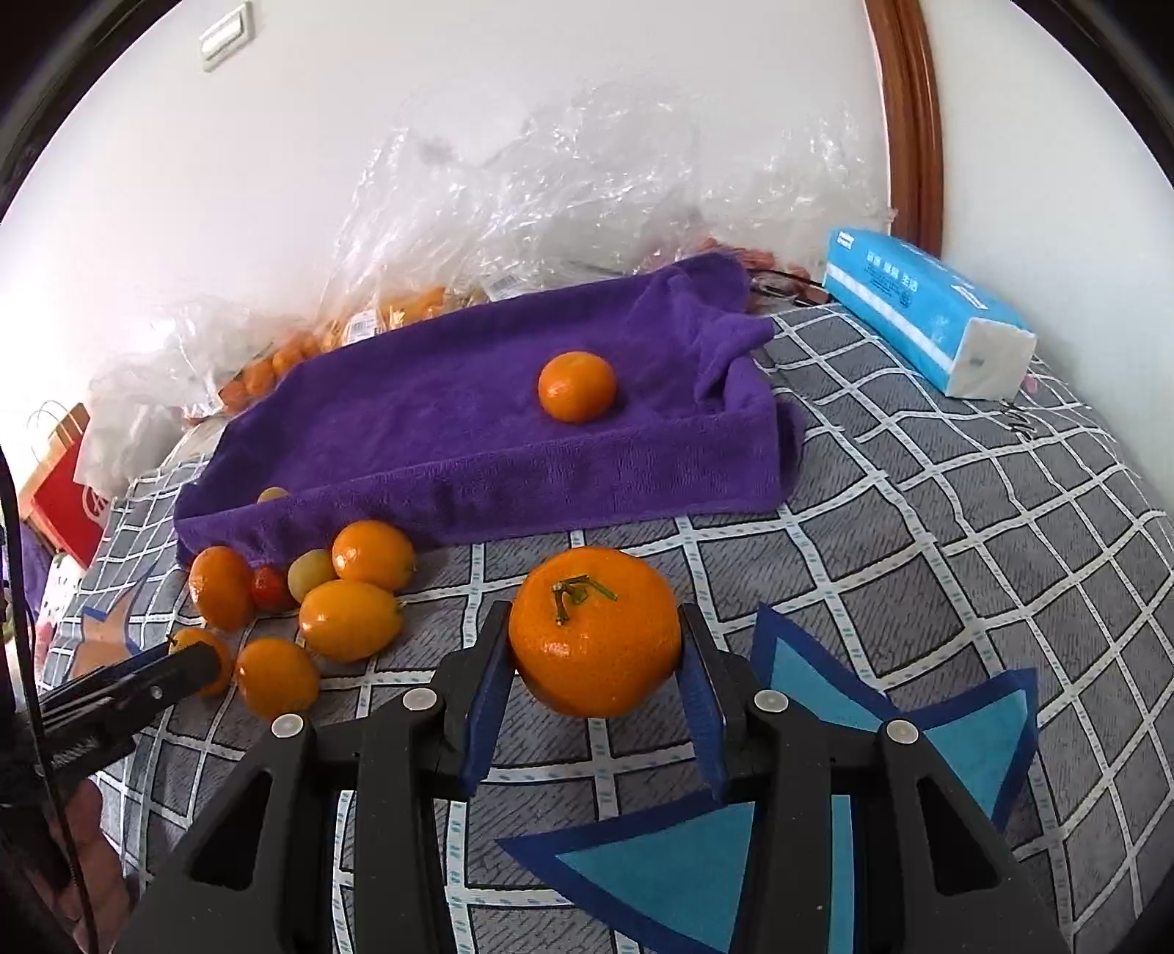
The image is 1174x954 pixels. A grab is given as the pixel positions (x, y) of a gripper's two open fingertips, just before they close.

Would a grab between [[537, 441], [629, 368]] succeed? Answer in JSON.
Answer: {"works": true}

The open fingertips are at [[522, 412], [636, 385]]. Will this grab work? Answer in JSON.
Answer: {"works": true}

